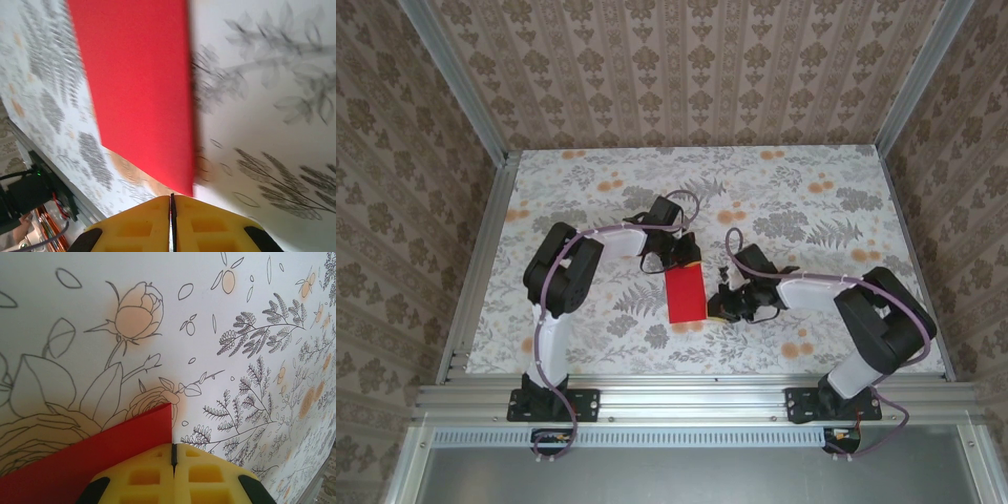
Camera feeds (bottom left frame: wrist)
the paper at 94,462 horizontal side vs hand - left
